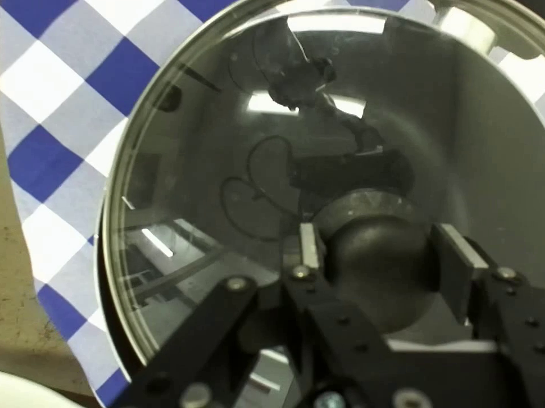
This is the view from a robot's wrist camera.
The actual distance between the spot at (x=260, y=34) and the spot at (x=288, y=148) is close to 2.1 inches.
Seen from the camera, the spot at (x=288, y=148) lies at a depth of 8.1 inches.
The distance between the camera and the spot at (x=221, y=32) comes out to 7.6 inches.
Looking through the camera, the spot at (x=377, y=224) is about 6.1 inches away.
